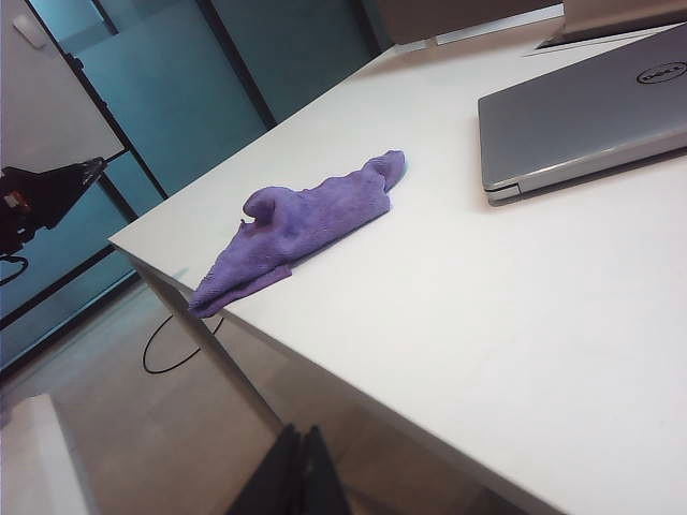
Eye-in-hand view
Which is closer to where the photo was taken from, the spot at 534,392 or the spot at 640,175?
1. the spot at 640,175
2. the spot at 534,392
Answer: 2.
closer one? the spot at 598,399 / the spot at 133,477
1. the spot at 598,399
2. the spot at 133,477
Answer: 1.
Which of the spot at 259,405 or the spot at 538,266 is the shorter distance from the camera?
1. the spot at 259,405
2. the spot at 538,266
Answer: 2.
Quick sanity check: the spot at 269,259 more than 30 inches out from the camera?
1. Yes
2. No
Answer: 2.
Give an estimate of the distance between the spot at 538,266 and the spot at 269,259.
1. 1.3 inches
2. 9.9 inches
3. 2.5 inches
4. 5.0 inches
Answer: 2.
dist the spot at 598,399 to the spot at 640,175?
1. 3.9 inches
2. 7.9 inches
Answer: 2.
